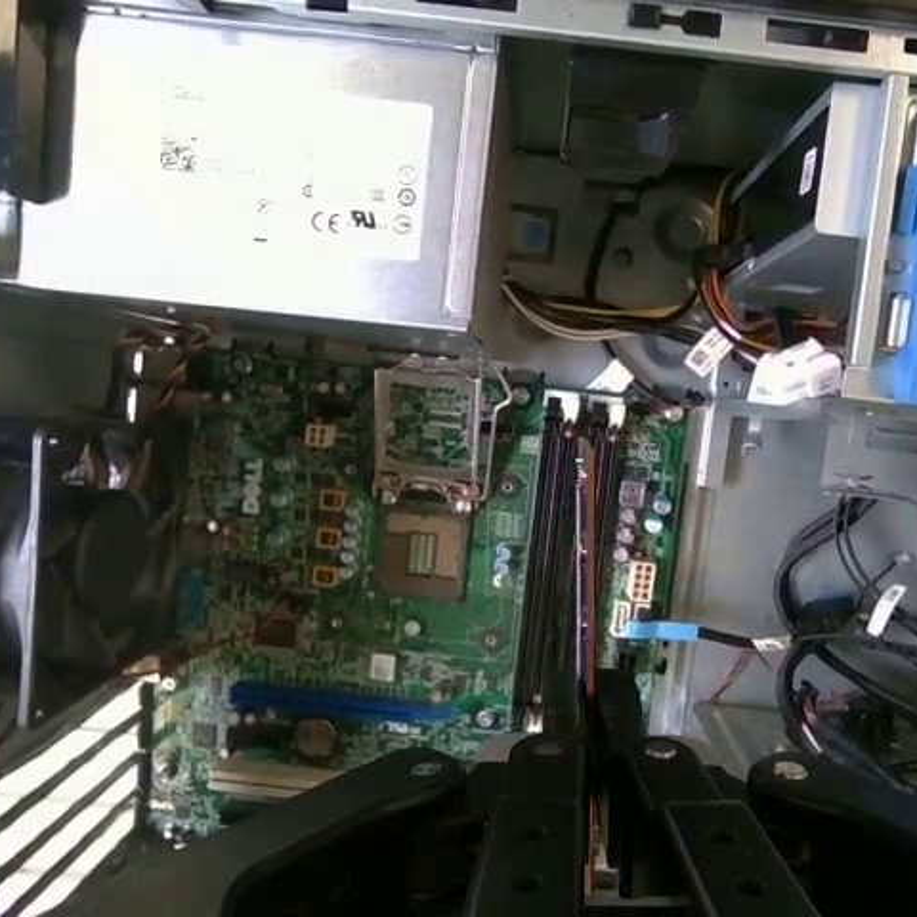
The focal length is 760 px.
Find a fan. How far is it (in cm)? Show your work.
Location: (62, 511)
Edge pixels: (60, 423), (60, 709)
Apparent size = 709 - 423 = 286 px
Real size: about 9.1 cm
Distance = focal length * real size / apparent size = 760 * 9.1 / 286 = 24.2 cm
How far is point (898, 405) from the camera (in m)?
0.21
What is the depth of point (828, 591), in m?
0.38
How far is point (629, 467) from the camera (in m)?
0.36
